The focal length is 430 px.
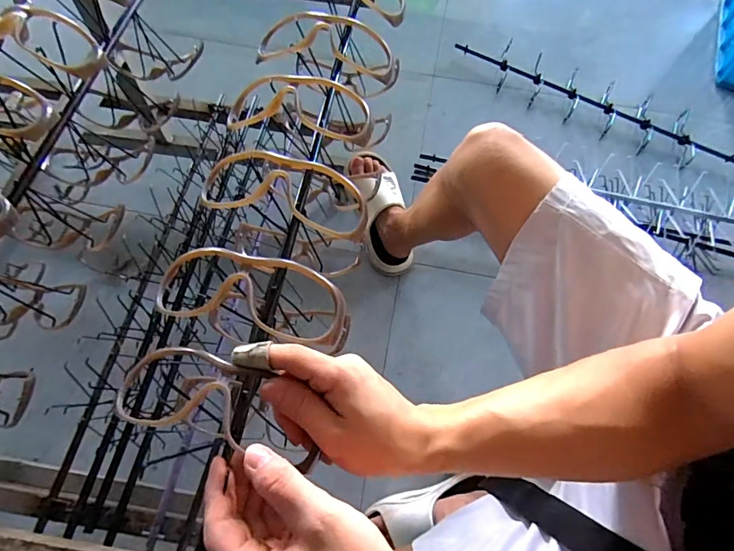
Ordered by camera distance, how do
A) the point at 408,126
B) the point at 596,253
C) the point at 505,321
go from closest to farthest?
the point at 596,253 → the point at 505,321 → the point at 408,126

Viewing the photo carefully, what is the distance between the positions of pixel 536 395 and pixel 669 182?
834 millimetres

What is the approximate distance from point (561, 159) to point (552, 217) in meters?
0.58

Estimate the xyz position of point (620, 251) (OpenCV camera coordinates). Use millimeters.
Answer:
(244, -23, 420)

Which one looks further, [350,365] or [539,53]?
[539,53]

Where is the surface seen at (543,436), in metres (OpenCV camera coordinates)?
(0.121, 0.110, 0.297)

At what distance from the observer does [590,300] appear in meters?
0.44

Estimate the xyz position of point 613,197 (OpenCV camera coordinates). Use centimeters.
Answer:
(49.5, -15.7, 87.7)

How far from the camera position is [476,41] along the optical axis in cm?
112.8

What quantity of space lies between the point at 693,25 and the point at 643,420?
5.046ft

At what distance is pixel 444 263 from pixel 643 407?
1.985ft

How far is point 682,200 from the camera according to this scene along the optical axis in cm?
89.1

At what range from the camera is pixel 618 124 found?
1.06m

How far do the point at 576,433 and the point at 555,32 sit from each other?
1.22 m

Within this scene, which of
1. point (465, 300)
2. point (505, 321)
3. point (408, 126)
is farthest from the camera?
point (408, 126)

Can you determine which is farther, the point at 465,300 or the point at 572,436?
the point at 465,300

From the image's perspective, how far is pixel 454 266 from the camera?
2.906ft

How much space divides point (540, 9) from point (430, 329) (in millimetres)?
993

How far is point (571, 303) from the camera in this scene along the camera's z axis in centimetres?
44.7

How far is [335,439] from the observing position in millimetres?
267

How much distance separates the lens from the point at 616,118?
3.483ft

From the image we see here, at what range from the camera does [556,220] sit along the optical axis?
1.418 feet

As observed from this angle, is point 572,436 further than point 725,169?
No
